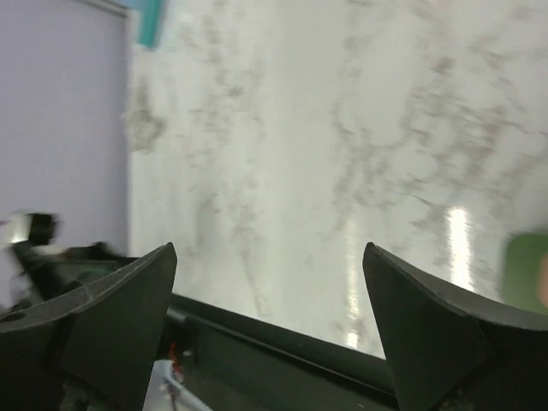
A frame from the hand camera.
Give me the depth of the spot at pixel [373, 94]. 28.0 centimeters
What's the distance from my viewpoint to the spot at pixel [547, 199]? 19.3 centimeters
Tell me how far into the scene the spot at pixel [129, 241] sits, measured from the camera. 76.2 centimeters
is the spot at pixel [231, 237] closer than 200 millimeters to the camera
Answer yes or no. No
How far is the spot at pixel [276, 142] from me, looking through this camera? 37.4 centimeters
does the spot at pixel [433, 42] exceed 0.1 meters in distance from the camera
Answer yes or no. Yes
